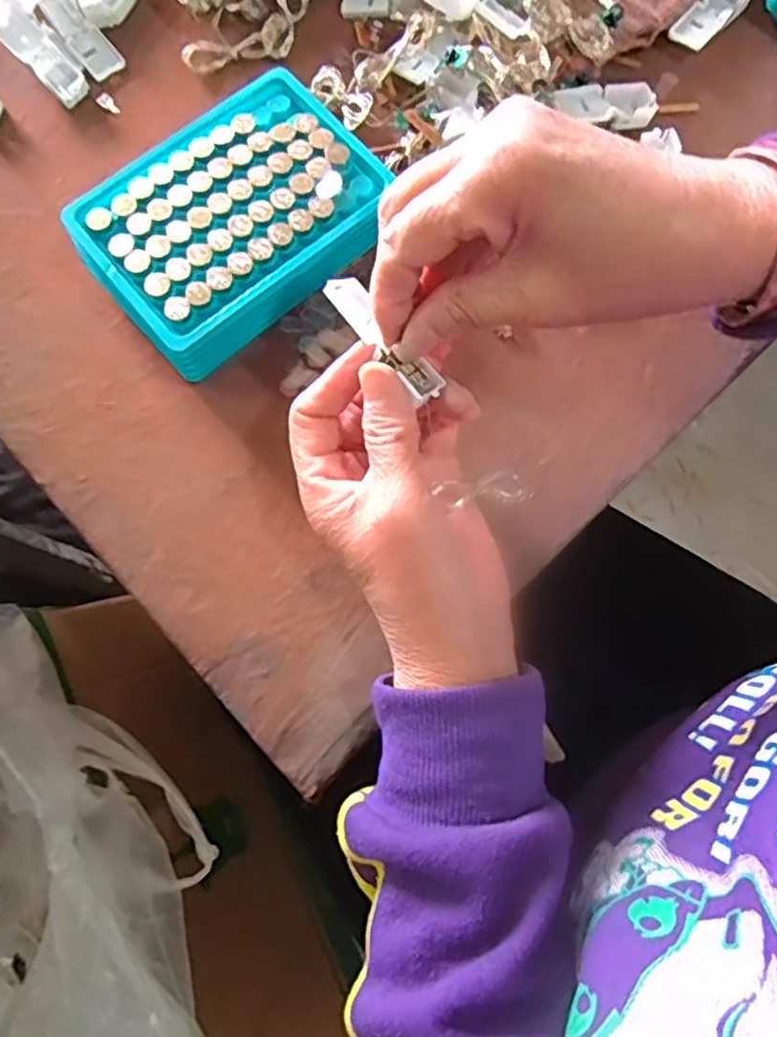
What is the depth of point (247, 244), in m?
0.31
